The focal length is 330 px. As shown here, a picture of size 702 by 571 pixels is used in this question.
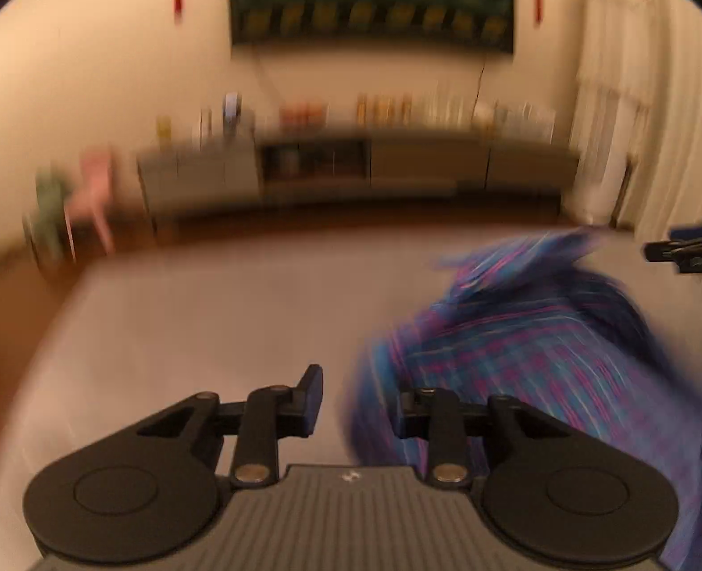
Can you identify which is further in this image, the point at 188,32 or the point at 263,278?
the point at 188,32

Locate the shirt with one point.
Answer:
(529, 352)

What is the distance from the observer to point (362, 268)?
0.485 m

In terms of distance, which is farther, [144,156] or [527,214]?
[527,214]

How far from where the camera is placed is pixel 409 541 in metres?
0.045

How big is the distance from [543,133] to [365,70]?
3.357 feet

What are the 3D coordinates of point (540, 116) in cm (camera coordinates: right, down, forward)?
(104.0, -94.3, 146.6)

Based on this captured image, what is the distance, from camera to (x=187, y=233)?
1648 mm

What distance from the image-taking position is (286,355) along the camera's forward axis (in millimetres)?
356

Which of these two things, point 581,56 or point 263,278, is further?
point 581,56

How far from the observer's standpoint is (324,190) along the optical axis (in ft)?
4.960

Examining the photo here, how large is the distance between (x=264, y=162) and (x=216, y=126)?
33.9 centimetres

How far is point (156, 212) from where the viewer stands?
1.488 metres

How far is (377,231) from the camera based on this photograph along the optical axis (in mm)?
1523

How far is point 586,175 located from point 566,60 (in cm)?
71.0

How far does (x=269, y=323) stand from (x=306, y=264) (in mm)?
129

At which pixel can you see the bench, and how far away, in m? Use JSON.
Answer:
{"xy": [194, 316], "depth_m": 0.405}

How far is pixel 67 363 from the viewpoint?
332mm

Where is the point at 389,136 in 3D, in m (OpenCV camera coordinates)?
(0.167, -0.651, 1.360)
